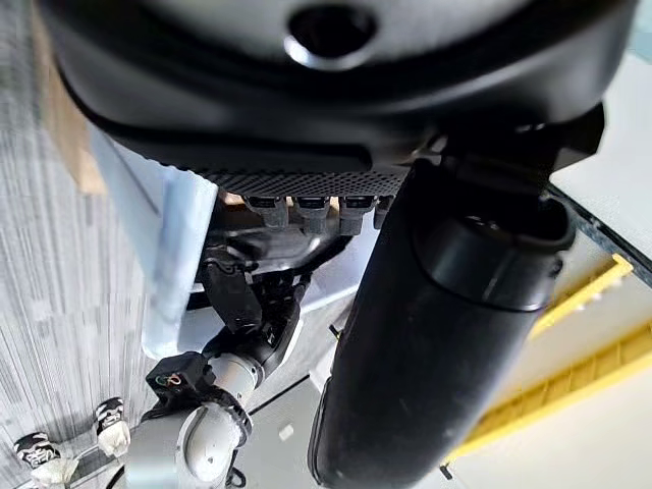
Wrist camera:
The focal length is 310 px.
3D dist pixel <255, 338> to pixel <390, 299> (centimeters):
32.0
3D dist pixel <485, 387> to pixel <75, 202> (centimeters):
77.5
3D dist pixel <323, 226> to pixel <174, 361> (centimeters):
21.3
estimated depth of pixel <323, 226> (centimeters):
16.8
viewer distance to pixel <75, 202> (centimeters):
59.9
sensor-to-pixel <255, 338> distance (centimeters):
35.5
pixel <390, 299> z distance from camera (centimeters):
6.7
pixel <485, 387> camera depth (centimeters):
6.8
